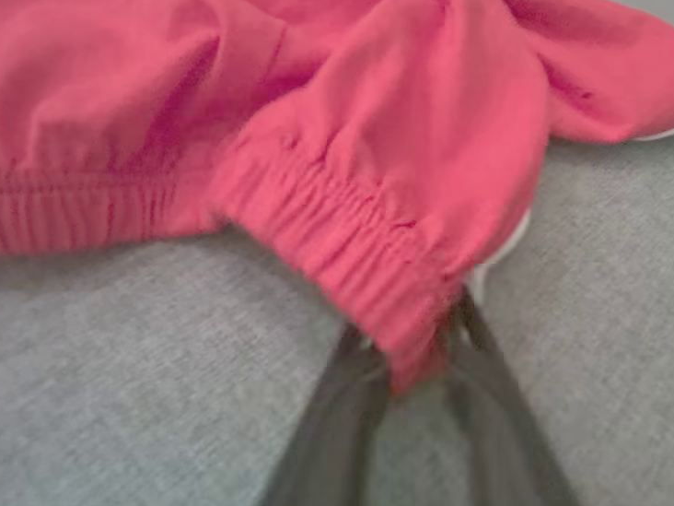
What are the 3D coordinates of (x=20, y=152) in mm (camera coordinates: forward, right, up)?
(111, -69, 22)

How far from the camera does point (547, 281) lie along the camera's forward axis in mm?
113

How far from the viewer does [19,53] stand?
0.118 metres

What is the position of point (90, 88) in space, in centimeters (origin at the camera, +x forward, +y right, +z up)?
(11.6, -5.7, 3.9)

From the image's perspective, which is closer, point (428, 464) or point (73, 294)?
point (428, 464)

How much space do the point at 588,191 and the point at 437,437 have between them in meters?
0.098

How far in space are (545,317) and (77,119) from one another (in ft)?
0.387

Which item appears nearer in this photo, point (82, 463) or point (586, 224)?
point (82, 463)

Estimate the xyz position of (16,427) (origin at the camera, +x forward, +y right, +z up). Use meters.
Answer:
(0.091, -0.059, -0.032)

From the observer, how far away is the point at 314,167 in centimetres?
10.3

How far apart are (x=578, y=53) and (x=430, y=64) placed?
0.243 feet

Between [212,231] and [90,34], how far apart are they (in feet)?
0.195

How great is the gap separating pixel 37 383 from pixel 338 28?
118 mm

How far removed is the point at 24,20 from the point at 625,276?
0.175 meters

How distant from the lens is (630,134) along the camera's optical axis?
0.138 meters

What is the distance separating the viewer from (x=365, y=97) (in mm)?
109

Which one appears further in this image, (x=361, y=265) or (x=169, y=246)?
(x=169, y=246)

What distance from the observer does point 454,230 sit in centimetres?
9.8

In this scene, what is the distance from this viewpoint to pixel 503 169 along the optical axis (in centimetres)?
10.5

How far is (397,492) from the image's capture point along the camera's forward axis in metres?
0.082

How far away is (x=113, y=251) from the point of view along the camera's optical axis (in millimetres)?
118
